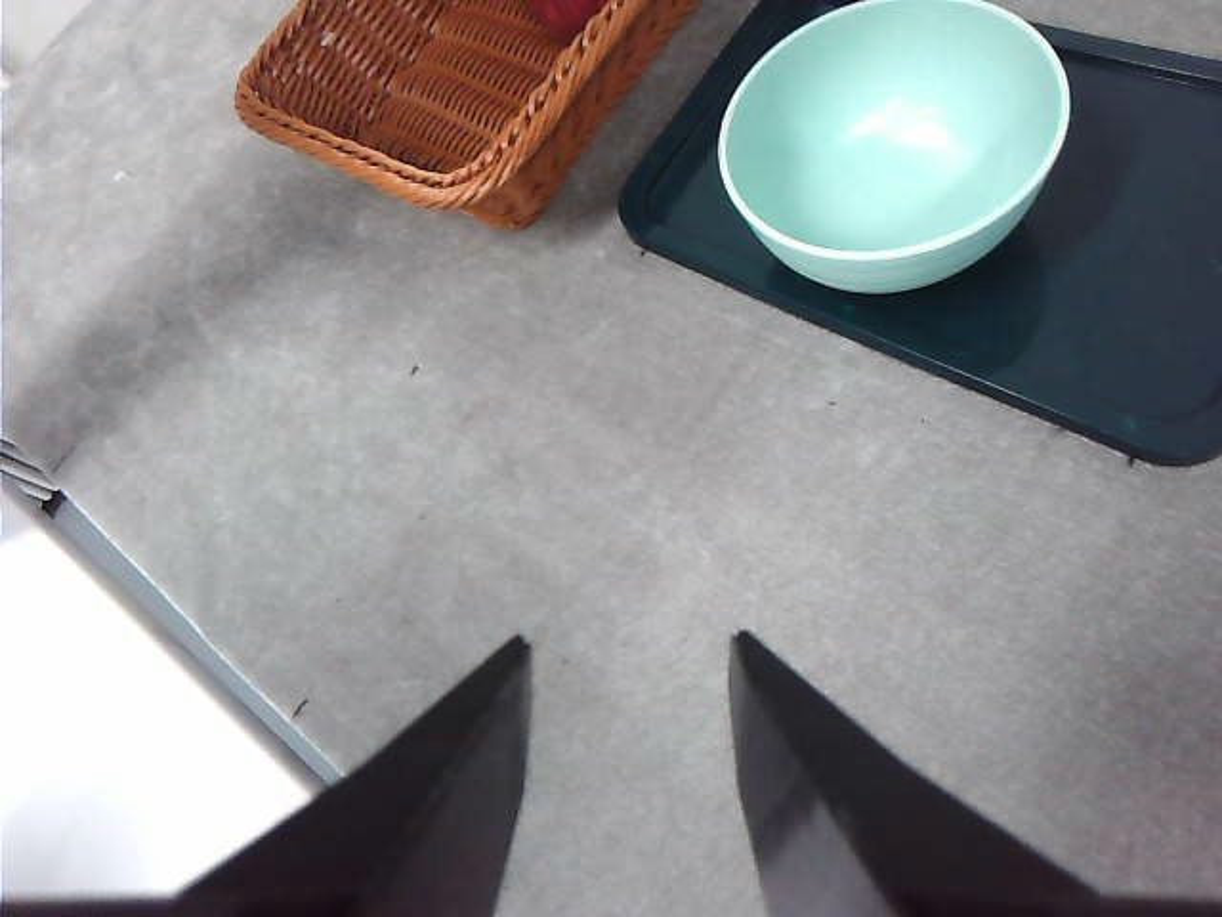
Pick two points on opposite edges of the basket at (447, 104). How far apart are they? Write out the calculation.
True span ≈ 18.7 cm
Opposite edges: (239, 113), (608, 113)
Span in the image = 608 - 239 = 369 px
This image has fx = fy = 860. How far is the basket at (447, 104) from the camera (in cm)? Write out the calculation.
Depth = focal length · true span / span in the image = 860 · 18.7 / 369 = 43.6 cm
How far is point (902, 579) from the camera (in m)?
0.30
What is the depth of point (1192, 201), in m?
0.32
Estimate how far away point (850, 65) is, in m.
0.35
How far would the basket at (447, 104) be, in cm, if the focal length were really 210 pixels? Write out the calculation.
Depth = focal length · true span / span in the image = 210 · 18.7 / 369 = 10.6 cm
